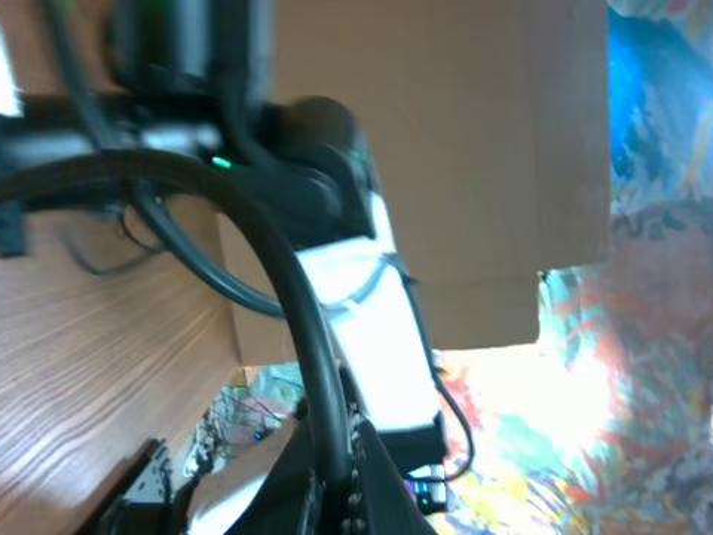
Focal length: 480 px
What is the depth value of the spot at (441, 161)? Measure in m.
0.933 meters.

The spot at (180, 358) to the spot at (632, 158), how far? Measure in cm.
237.0 centimeters.

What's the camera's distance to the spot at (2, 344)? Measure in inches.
17.7 inches.

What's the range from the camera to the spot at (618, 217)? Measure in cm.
245.2 centimeters.

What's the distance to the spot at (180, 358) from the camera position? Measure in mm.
800 millimeters.

